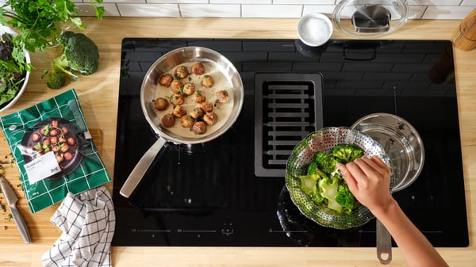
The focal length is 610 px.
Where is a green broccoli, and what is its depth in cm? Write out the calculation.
Position in the image: (74, 58)
Endpoints: (50, 87), (90, 39)
Span in the image = sqrt((90 - 50)^2 + (87 - 39)^2) = 62 px
Real span: about 14.6 cm
Depth = focal length * real span / span in the image = 610 * 14.6 / 62 = 143.6 cm
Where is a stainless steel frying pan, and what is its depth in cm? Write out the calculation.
Position in the image: (156, 121)
Endpoints: (120, 191), (216, 53)
Span in the image = sqrt((216 - 120)^2 + (191 - 53)^2) = 168 px
Real span: about 40.7 cm
Depth = focal length * real span / span in the image = 610 * 40.7 / 168 = 147.8 cm
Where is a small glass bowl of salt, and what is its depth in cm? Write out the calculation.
Position in the image: (314, 29)
Endpoints: (297, 32), (332, 25)
Span in the image = sqrt((332 - 297)^2 + (32 - 25)^2) = 36 px
Real span: about 8.6 cm
Depth = focal length * real span / span in the image = 610 * 8.6 / 36 = 145.7 cm
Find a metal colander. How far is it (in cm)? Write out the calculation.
Position in the image: (306, 158)
Endpoints: (322, 225), (335, 127)
Span in the image = sqrt((335 - 322)^2 + (225 - 127)^2) = 99 px
Real span: about 22.1 cm
Depth = focal length * real span / span in the image = 610 * 22.1 / 99 = 136.2 cm
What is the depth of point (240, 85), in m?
1.462
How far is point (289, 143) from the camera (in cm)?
144.1
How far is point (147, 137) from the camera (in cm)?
146.9
